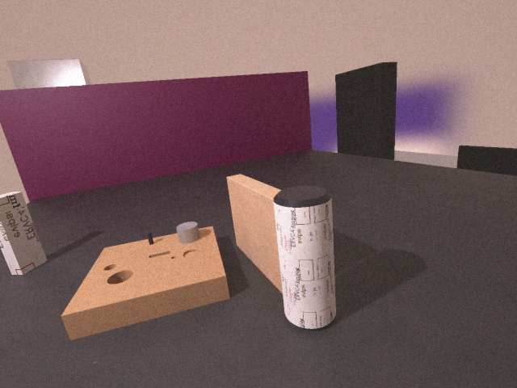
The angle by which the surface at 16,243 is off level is 90 deg.
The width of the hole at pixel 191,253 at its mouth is 2.3 cm.
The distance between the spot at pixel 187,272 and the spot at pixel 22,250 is 31.6 cm.
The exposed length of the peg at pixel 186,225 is 2.3 cm.
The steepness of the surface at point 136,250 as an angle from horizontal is 0 deg.
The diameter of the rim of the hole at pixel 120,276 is 3.0 cm.
